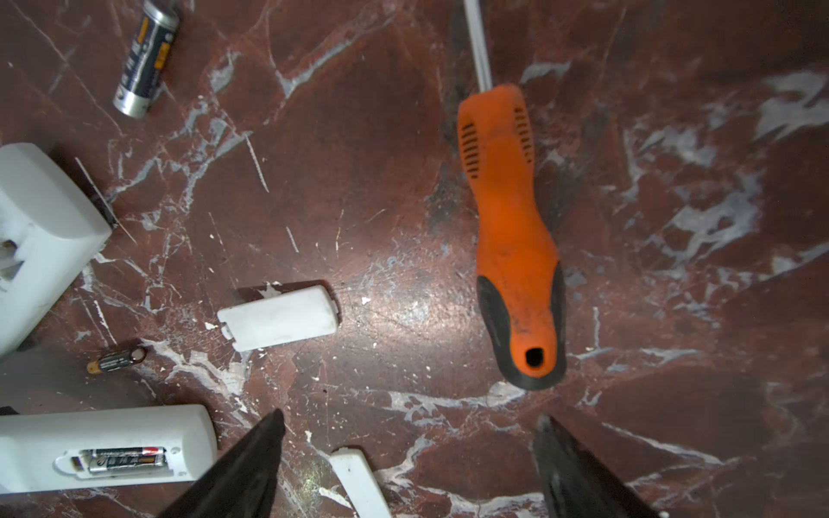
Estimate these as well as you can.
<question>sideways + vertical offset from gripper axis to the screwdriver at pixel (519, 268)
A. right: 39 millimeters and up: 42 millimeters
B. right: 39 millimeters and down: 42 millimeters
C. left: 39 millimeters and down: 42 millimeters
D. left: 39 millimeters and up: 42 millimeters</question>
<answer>A</answer>
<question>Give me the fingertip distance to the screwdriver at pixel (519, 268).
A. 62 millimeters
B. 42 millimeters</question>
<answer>A</answer>
